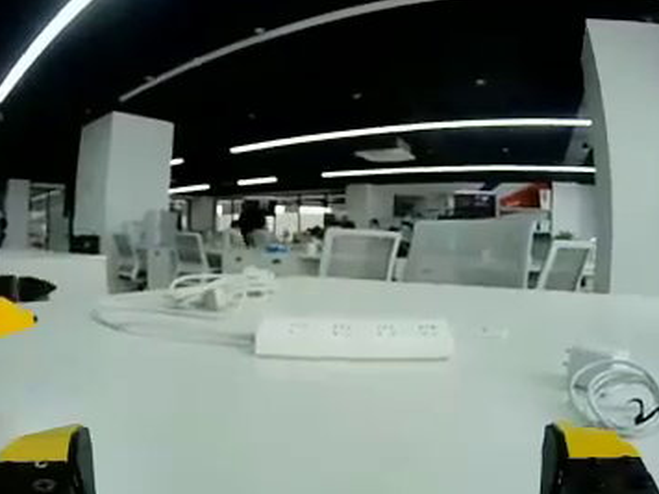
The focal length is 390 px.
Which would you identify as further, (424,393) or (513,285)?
(513,285)

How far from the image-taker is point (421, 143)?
4.780m

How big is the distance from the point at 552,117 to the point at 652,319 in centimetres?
417.5

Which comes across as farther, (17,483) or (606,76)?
(606,76)

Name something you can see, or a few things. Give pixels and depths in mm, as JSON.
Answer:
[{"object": "white power strip", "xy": [352, 337], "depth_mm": 393}, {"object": "white charger", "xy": [613, 393], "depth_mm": 254}]

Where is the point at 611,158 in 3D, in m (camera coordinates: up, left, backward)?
(0.636, -1.951, -2.148)

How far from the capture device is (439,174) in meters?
4.617

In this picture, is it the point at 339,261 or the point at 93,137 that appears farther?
the point at 93,137

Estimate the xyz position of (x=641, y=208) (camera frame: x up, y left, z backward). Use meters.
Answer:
(0.292, -2.124, -2.037)

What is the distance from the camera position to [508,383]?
317 millimetres

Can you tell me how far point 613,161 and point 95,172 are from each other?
5.415 metres

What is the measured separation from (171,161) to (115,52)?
1860 millimetres

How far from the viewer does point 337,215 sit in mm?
4833

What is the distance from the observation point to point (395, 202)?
15.526 feet

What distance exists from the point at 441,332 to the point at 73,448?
37.9 centimetres

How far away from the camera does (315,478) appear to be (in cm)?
17.8

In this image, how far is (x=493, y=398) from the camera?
0.287 m

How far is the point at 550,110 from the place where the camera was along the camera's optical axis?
12.384 feet
